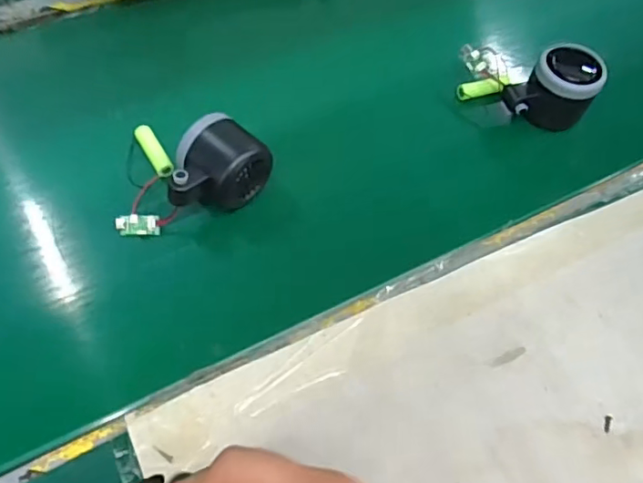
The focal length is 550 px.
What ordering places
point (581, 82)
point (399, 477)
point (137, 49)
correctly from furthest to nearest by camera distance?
point (137, 49) > point (581, 82) > point (399, 477)

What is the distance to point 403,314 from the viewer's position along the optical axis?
1.274 ft

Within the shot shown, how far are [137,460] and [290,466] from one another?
165 mm

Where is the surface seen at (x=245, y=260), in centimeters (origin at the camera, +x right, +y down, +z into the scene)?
(-5.9, 1.4, 42.7)

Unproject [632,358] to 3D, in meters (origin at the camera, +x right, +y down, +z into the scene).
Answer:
(0.219, 0.082, 0.390)

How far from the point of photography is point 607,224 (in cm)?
44.9

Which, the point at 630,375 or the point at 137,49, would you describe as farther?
the point at 137,49

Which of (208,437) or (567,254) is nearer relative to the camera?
(208,437)

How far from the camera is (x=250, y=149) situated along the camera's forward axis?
0.418 metres

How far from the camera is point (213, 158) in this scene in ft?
1.355

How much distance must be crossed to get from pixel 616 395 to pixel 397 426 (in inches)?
6.04

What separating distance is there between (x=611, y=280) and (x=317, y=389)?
0.789ft

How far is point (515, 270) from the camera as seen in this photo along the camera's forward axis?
41.9cm

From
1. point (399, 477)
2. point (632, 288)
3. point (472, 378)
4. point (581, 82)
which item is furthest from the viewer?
point (581, 82)

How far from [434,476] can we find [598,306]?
18.0 centimetres

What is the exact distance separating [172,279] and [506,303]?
24.9 cm

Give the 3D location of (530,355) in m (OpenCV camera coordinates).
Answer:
(0.145, 0.079, 0.384)

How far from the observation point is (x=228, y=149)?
414mm

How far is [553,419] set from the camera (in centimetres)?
36.3

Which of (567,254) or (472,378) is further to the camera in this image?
(567,254)

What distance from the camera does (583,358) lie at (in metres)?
0.385

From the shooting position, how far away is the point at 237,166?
0.407m

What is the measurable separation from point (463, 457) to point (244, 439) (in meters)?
0.136
